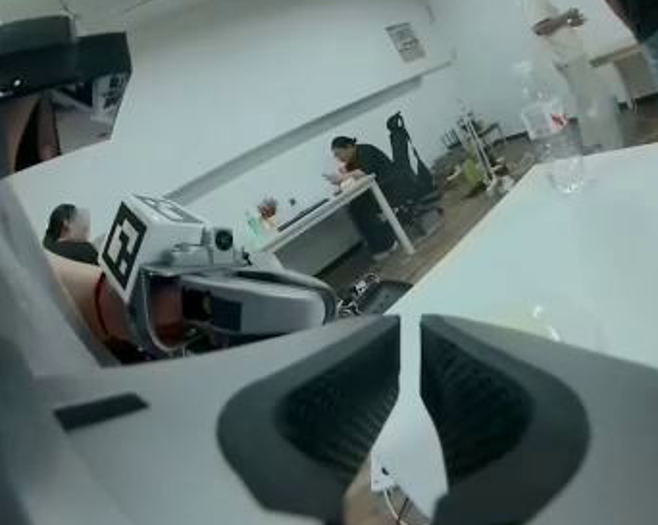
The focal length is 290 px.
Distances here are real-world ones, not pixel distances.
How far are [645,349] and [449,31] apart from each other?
4220mm

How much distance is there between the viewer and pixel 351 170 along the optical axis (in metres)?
2.371

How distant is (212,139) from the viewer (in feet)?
7.941

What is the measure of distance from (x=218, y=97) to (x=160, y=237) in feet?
8.974

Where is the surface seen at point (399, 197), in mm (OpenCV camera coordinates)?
(606, -561, 2463)

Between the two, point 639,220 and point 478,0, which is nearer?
point 639,220

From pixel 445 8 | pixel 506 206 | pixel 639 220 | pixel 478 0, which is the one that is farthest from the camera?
pixel 445 8

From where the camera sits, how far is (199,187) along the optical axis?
247.0 centimetres

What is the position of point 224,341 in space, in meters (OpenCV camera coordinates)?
(-0.071, 0.054, 0.206)

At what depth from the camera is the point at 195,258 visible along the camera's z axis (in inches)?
9.09

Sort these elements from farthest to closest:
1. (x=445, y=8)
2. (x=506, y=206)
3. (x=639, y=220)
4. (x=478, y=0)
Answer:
(x=445, y=8)
(x=478, y=0)
(x=506, y=206)
(x=639, y=220)

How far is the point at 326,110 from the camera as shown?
8.676ft

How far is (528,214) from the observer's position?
0.386 m

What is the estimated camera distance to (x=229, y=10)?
7.273ft

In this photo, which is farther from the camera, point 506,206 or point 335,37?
point 335,37

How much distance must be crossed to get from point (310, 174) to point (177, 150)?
1.198 meters

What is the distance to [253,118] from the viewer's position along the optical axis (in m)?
2.480

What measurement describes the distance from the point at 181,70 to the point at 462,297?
2.979m

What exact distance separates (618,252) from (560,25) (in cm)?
195.0

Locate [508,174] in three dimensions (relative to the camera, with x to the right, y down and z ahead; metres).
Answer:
(1.773, -0.816, 2.425)

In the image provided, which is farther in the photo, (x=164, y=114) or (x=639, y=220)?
(x=164, y=114)

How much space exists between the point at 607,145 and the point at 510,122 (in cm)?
204.9

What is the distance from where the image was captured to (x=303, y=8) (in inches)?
94.37
